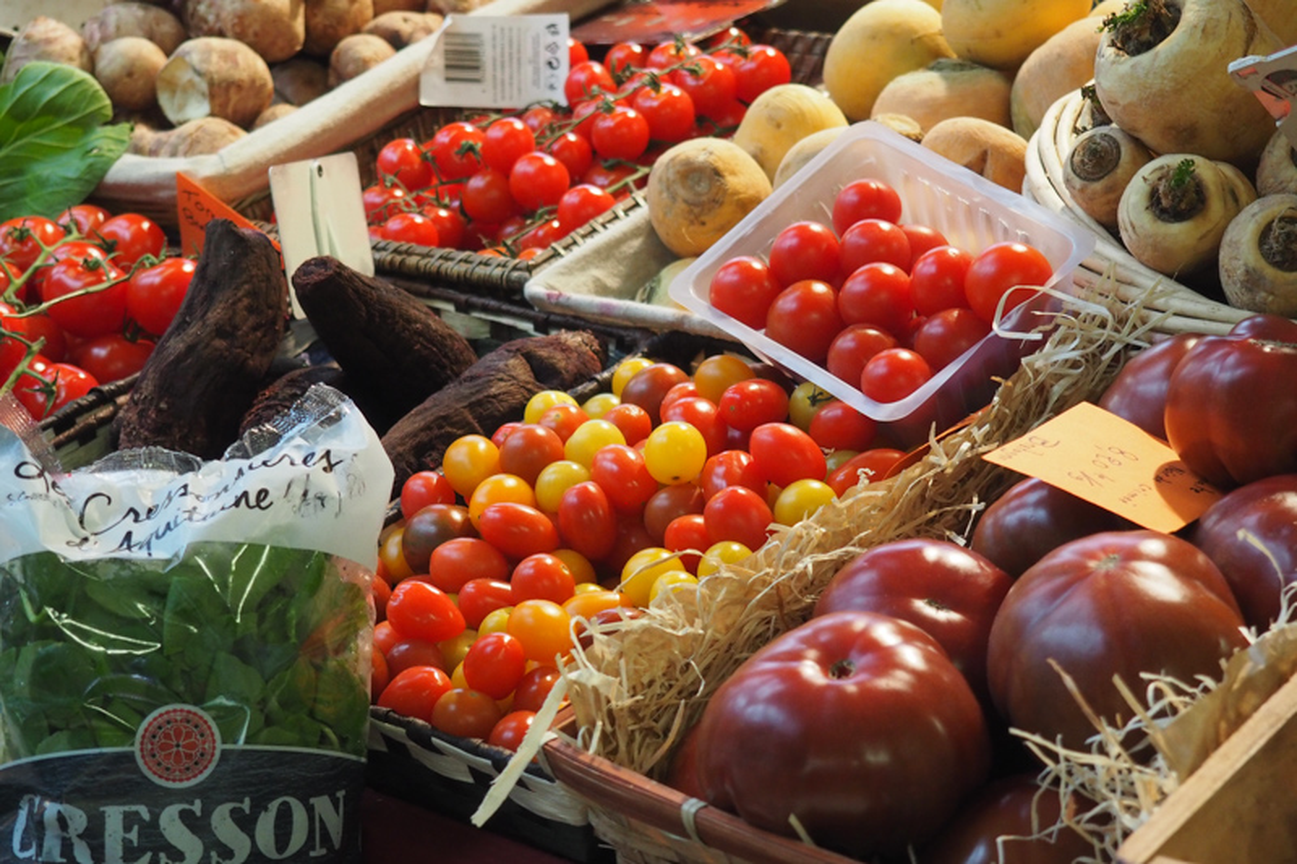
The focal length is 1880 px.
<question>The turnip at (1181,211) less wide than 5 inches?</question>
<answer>Yes.</answer>
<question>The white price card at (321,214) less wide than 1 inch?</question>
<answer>No.</answer>
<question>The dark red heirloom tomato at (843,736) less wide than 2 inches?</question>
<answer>No.</answer>
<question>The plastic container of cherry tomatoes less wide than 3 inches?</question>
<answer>No.</answer>
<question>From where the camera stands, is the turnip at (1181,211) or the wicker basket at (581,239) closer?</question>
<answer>The turnip.</answer>
